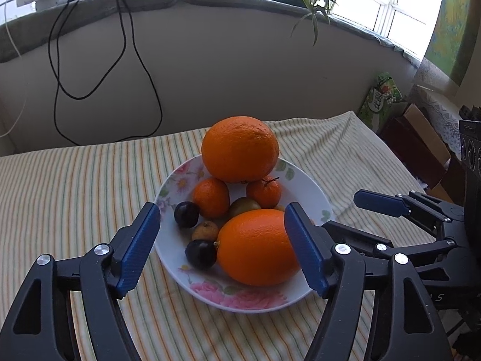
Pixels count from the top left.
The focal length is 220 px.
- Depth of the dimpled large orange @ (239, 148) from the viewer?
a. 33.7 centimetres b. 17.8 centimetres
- b
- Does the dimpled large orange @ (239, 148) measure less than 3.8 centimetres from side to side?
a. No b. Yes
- a
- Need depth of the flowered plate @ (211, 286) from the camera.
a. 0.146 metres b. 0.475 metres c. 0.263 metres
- a
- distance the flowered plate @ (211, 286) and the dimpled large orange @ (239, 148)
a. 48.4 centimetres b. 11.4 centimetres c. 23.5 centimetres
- b
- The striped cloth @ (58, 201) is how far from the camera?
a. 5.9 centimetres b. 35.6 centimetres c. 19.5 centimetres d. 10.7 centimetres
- c
